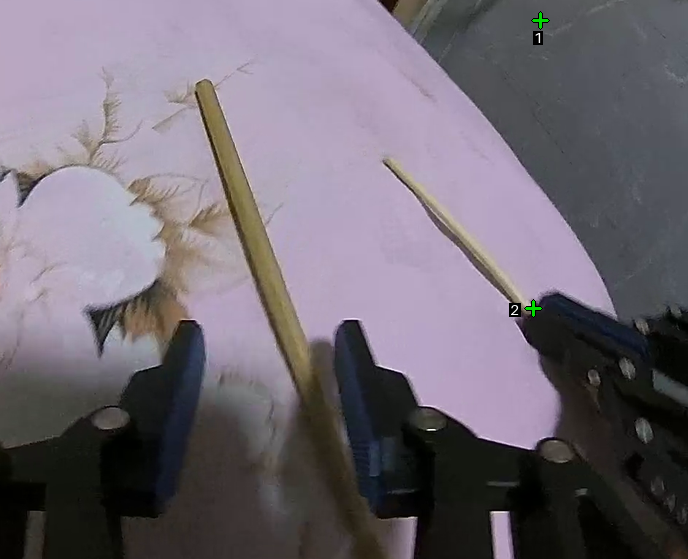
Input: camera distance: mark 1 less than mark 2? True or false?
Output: False
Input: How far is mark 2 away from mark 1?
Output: ~76 centimeters
